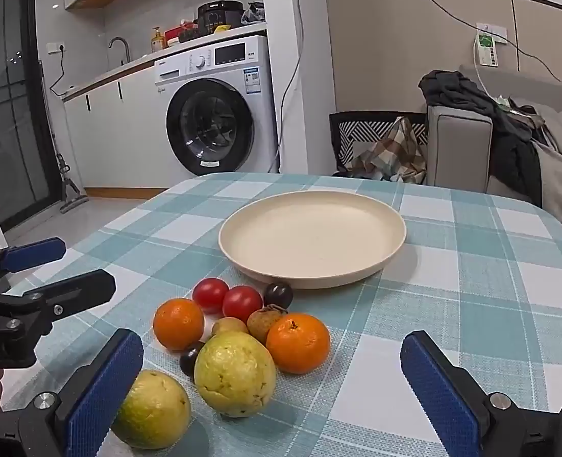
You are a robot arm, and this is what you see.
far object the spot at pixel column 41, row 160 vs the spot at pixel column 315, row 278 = the spot at pixel column 41, row 160
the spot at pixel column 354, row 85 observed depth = 1.550 metres
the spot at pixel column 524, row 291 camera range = 0.226 metres
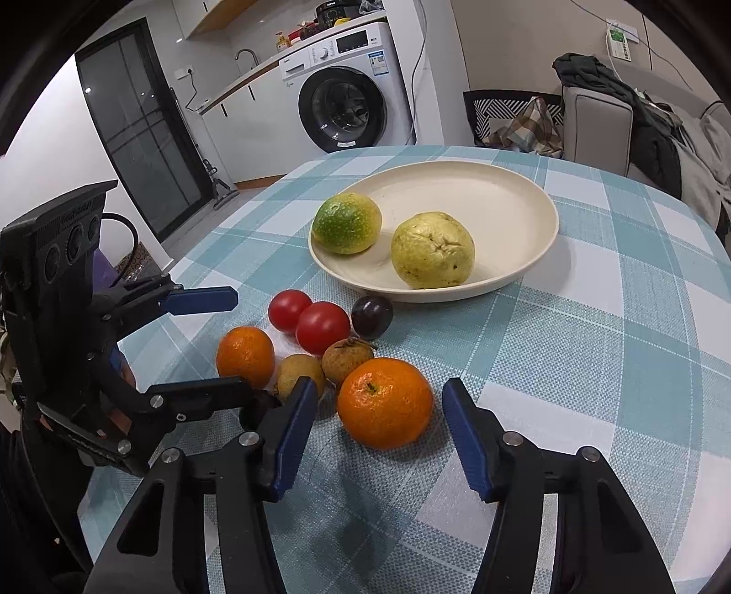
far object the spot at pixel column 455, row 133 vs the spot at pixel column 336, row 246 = the spot at pixel column 455, row 133
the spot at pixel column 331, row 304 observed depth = 0.157 metres
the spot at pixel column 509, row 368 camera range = 0.132 metres
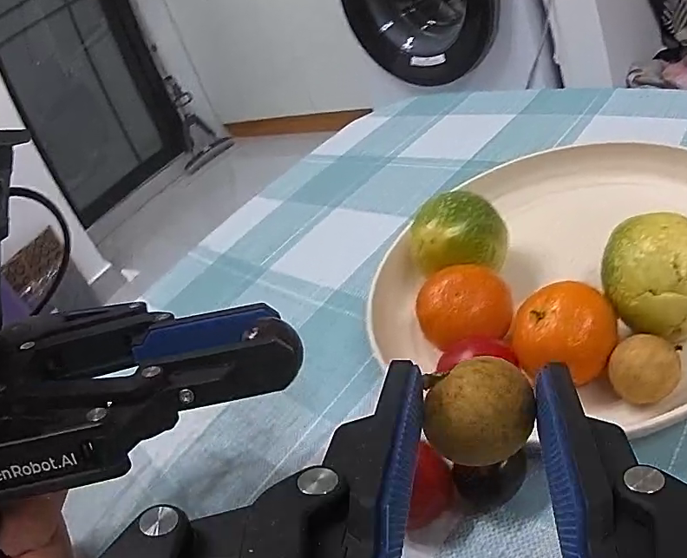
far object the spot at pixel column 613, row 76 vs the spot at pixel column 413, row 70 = the spot at pixel column 413, row 70
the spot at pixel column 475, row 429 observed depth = 0.118 metres
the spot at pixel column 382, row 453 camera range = 0.091 metres
